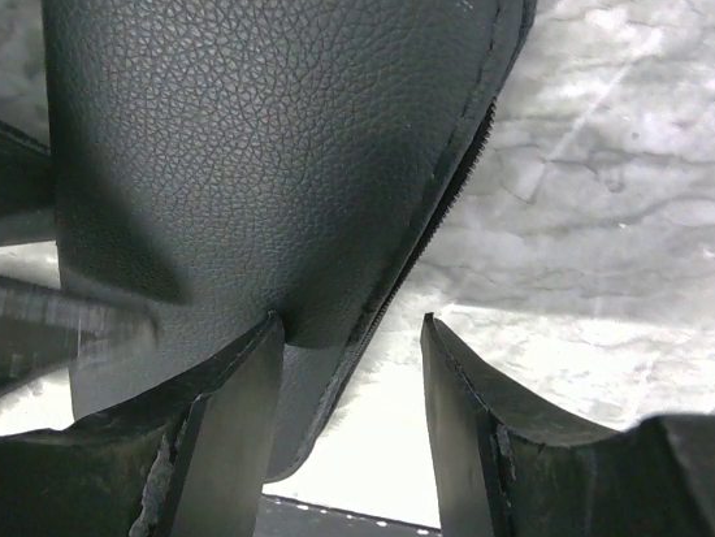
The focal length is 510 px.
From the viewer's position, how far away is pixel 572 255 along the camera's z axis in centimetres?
14.1

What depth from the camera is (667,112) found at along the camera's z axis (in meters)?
0.114

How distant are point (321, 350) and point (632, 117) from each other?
0.102 meters

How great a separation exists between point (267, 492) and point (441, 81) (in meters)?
0.232

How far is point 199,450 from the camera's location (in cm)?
7.8

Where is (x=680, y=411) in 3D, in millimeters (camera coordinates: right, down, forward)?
(109, 48, 169)

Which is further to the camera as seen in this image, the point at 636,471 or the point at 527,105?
the point at 527,105

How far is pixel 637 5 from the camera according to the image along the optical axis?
0.336 feet

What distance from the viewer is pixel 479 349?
17.1 centimetres

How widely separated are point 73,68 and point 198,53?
30 millimetres

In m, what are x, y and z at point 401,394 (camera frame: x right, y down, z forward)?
(0.017, 0.048, 0.194)

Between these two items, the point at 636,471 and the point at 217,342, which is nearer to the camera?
the point at 636,471

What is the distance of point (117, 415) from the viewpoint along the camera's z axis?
0.079 meters

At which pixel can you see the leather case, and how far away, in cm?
(271, 126), 11.3 cm

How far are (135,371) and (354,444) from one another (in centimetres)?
9.7

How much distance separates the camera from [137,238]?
5.41 inches

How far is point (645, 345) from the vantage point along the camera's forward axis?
155 millimetres
